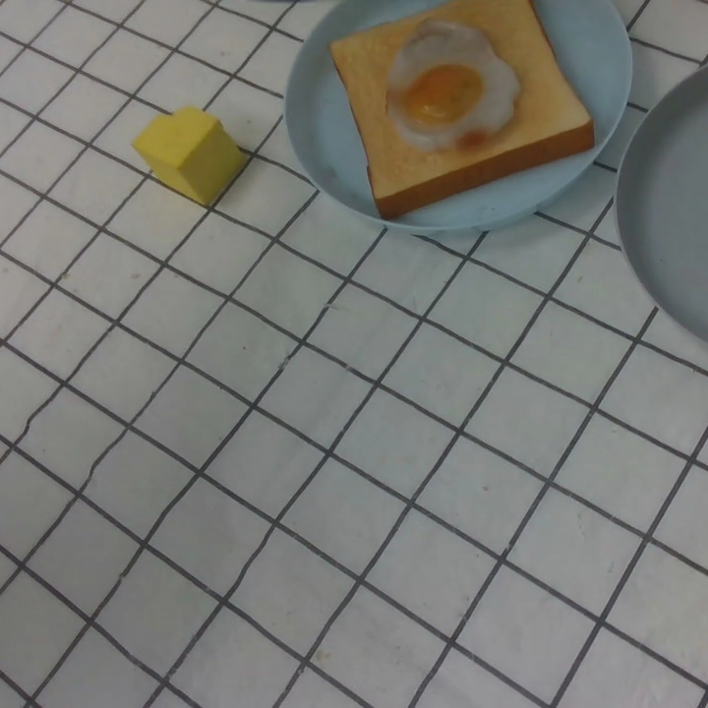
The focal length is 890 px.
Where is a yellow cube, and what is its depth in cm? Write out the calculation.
Position in the image: (191, 153)
Endpoints: (164, 182), (218, 119)
Apparent size = sqrt((218 - 164)**2 + (182 - 119)**2) = 83 px
Actual size ~ 4.6 cm
Depth = focal length * actual size / apparent size = 890 * 4.6 / 83 = 49.3 cm
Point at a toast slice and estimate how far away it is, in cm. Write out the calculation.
Position in the image: (418, 178)
Endpoints: (359, 131), (556, 62)
Apparent size = sqrt((556 - 359)**2 + (131 - 62)**2) = 209 px
Actual size ~ 11.0 cm
Depth = focal length * actual size / apparent size = 890 * 11.0 / 209 = 46.8 cm
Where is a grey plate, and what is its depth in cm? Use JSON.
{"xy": [702, 173], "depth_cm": 44.7}
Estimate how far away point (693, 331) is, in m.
0.40
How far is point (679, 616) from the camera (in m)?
0.36
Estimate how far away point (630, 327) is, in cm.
42.1
